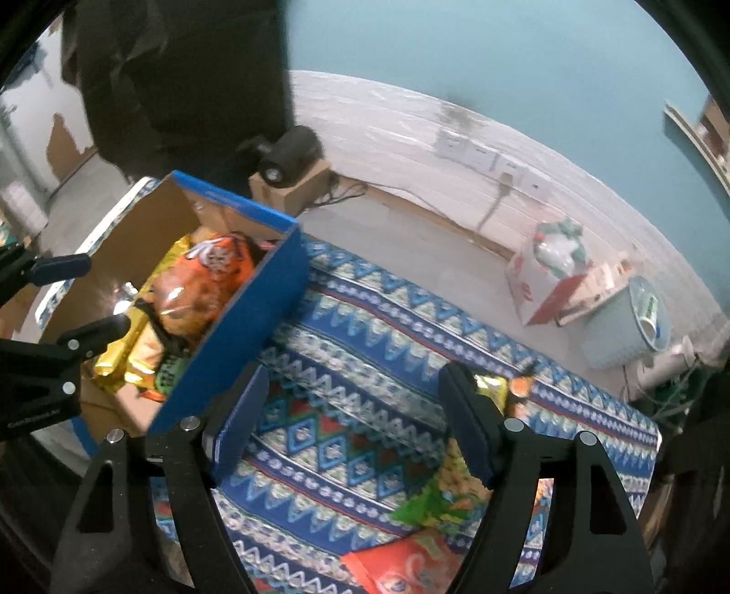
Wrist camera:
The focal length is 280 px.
**Question:** Please determine how far apart the point at (x=318, y=475) and the box at (x=255, y=311) are.
a) 17 centimetres b) 2 centimetres c) 8 centimetres d) 4 centimetres
**Answer:** a

**Question:** The point at (x=381, y=131) vs the box at (x=255, y=311): is the first one nearer the camera?
a) Yes b) No
**Answer:** b

**Question:** Of the point at (x=318, y=475) and the point at (x=460, y=275), which has the smaller depth?
a) the point at (x=460, y=275) b) the point at (x=318, y=475)
**Answer:** b

